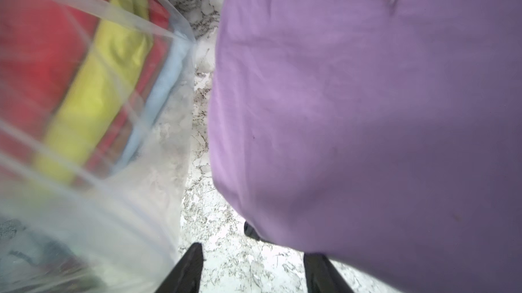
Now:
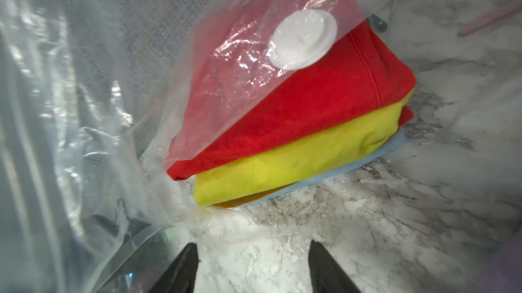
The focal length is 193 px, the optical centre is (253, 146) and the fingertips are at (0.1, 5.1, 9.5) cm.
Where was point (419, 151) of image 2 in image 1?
[210, 43]
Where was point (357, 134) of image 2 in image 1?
[101, 49]
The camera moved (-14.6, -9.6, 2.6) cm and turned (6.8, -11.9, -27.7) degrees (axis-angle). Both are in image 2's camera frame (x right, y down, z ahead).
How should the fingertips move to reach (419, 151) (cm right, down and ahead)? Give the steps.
In image 1: (210, 43)
Lens distortion: small
Corrected for the turn = (210, 43) rotated by (-6.8, 11.9, 27.7) degrees = (295, 72)
Parallax in x = 295 − 419 = -124 px
Pixels from centre = 295 − 253 = 42 px
Depth = (focal length × move right − pixels from centre × move ahead) / parallax = (193 × (-14.6) − 42 × 2.6) / (-124) = (-2817.8 − 109.2) / (-124) = -2927 / (-124) = 23.6 cm
Right of the camera = (x − centre x) × depth / focal length = (419 − 253) × 23.6 / 193 = 20.3 cm
Down from the camera = (y − centre y) × depth / focal length = (151 − 146) × 23.6 / 193 = 0.6 cm
From the fingertips = (right, down, depth) − fingertips = (20.3, 0.6, 23.6) − (0.1, 5.1, 9.5) = (20.2, -4.5, 14.1) cm
Between the fingers? no
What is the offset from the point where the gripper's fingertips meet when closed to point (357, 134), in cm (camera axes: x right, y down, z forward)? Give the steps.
In image 1: (101, 49)
Lens distortion: small
Corrected for the turn = (101, 49) rotated by (-6.8, 11.9, 27.7) degrees = (208, 43)
Parallax in x = 208 − 357 = -149 px
Pixels from centre = 208 − 253 = -45 px
Depth = (focal length × move right − pixels from centre × move ahead) / parallax = (193 × (-14.6) − (-45) × 2.6) / (-149) = (-2817.8 − (-117)) / (-149) = -2700.8 / (-149) = 18.1 cm
Right of the camera = (x − centre x) × depth / focal length = (357 − 253) × 18.1 / 193 = 9.8 cm
Down from the camera = (y − centre y) × depth / focal length = (134 − 146) × 18.1 / 193 = -1.1 cm
From the fingertips = (right, down, depth) − fingertips = (9.8, -1.1, 18.1) − (0.1, 5.1, 9.5) = (9.7, -6.2, 8.6) cm
Between the fingers? no
